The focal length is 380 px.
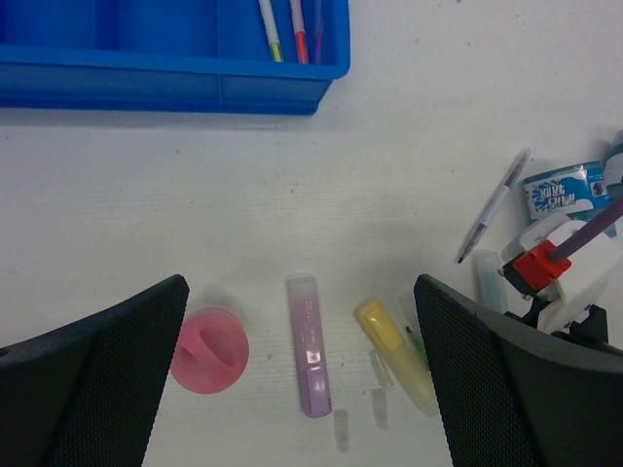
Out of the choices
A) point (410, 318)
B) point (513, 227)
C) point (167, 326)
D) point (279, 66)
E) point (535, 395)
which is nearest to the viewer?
point (535, 395)

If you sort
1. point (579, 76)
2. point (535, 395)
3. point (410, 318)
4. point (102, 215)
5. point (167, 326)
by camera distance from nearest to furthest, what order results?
point (535, 395) < point (167, 326) < point (102, 215) < point (410, 318) < point (579, 76)

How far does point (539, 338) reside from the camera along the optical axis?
8.6 cm

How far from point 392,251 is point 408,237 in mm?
21

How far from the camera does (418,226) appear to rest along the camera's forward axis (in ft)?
1.18

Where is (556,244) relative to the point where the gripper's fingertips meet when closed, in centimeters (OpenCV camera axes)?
(14.1, -2.0, 6.1)

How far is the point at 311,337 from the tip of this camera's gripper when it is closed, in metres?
0.18

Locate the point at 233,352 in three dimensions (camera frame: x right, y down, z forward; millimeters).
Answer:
(-44, 60, 196)

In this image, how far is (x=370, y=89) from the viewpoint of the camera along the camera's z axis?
361 millimetres

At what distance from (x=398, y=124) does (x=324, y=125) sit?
0.07m

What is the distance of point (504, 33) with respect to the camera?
40.0 centimetres

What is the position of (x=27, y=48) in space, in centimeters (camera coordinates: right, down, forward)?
(-17.2, -11.2, 22.3)

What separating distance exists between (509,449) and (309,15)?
356 millimetres

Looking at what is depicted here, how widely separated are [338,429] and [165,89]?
1.021 feet

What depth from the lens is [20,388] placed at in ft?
0.21

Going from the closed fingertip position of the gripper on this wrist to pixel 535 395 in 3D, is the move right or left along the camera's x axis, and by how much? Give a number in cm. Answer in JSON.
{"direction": "right", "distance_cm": 4.9}

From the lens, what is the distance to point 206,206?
0.32m

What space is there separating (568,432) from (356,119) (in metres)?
0.33

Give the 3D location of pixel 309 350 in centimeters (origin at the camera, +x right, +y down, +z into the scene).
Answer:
(-0.7, 9.5, 31.6)

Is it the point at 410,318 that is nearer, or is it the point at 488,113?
the point at 410,318

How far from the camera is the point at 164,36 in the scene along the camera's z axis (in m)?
0.32

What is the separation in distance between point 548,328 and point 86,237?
336 millimetres

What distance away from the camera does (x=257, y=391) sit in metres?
0.32

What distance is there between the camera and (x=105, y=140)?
307 mm

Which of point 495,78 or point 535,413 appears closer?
point 535,413

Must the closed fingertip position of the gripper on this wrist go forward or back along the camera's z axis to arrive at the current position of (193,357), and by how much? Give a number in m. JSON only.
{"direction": "forward", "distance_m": 0.040}

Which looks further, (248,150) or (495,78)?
(495,78)
